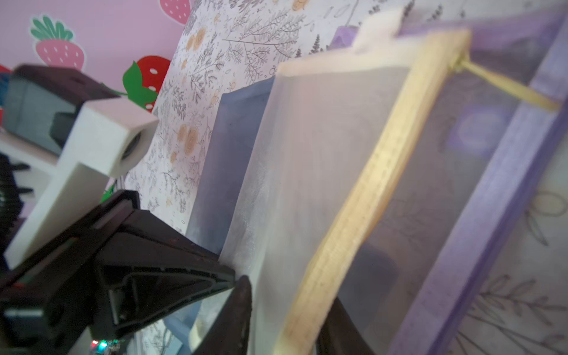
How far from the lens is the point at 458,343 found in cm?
8.1

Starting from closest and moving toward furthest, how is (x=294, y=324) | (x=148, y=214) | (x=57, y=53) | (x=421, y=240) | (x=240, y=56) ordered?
(x=294, y=324)
(x=421, y=240)
(x=148, y=214)
(x=240, y=56)
(x=57, y=53)

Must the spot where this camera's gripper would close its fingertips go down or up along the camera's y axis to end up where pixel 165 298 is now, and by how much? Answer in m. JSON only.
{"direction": "down", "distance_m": 0.028}

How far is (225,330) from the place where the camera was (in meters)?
0.06

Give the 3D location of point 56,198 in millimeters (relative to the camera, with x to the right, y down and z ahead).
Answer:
(-101, 10, 90)

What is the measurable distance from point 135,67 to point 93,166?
485mm

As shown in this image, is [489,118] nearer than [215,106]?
Yes

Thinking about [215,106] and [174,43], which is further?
[174,43]

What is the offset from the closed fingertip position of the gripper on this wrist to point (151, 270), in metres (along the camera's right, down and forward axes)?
(-0.079, 0.004, 0.026)

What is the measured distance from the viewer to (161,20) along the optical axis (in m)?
0.43

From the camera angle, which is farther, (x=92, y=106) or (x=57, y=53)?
(x=57, y=53)

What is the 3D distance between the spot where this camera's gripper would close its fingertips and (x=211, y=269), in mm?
61

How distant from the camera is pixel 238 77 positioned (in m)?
0.23

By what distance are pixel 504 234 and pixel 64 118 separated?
18.6 centimetres

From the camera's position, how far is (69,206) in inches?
3.97

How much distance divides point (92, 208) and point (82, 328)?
6.3 cm

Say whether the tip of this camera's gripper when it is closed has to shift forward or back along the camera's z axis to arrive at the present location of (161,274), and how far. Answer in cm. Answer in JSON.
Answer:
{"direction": "forward", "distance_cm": 2.8}

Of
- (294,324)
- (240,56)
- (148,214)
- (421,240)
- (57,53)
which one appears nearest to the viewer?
(294,324)

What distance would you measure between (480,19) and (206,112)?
0.26m

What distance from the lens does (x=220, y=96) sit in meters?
0.25

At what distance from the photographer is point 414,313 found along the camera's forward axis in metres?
0.08

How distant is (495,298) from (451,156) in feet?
0.18

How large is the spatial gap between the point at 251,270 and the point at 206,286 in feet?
0.11

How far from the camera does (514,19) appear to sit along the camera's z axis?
8.6cm

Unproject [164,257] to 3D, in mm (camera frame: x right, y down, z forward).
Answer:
(-73, 48, 125)

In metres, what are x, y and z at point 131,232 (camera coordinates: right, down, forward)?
(-0.097, 0.035, 0.129)

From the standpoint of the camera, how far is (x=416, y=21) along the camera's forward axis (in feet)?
0.37
